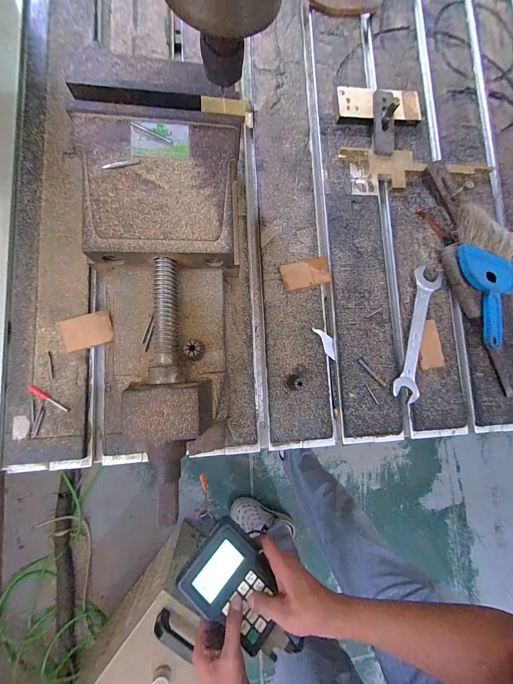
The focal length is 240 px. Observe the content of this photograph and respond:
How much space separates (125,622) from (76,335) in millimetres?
954

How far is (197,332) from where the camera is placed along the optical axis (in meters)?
0.25

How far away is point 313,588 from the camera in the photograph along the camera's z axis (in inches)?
13.02

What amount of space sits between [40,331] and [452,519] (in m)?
1.63

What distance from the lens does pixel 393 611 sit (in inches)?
12.51

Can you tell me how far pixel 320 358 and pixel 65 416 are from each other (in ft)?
1.04

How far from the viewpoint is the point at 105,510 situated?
95.3 centimetres

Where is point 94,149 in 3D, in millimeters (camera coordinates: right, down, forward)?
(-141, -168, 211)

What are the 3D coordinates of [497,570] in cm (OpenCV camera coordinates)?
(110.0, 104.2, 111.0)

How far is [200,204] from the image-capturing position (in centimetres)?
21.9

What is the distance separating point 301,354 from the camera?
0.32m

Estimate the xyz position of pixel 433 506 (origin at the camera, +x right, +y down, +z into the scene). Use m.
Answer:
(0.799, 0.743, 1.096)

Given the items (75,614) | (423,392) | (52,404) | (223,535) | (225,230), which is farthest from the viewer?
(75,614)

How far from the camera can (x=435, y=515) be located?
1093 millimetres

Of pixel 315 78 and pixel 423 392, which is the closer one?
pixel 423 392

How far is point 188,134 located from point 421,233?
343 millimetres

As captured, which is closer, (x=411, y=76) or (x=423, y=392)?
(x=423, y=392)

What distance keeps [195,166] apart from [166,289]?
116mm

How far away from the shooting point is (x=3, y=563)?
0.90 m

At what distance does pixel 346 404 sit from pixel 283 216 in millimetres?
273

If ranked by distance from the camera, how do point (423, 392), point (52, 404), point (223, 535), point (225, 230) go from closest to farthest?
point (225, 230)
point (52, 404)
point (423, 392)
point (223, 535)

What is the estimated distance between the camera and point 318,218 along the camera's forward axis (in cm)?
36.1

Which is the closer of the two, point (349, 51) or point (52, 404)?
point (52, 404)
